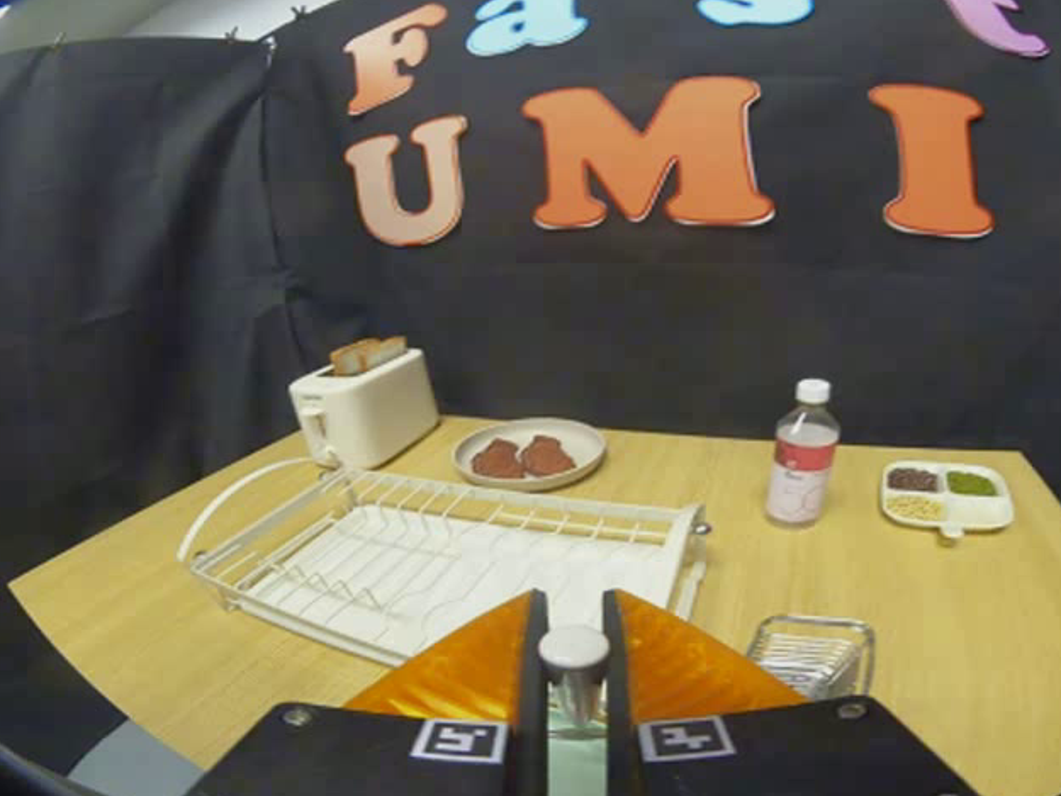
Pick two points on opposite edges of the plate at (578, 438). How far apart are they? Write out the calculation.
Real span ≈ 19.5 cm
Edges: (454, 462), (605, 448)
Span in pixels = √((605 − 454)² + (462 − 448)²) = 152 px
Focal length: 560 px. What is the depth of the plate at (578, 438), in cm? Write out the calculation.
Depth = focal length × real span ÷ span in pixels = 560 × 19.5 ÷ 152 = 71.8 cm
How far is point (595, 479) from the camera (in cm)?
65.5
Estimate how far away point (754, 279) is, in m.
0.644
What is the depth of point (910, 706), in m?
0.285
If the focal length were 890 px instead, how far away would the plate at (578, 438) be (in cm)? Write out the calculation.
Depth = focal length × real span ÷ span in pixels = 890 × 19.5 ÷ 152 = 114.2 cm
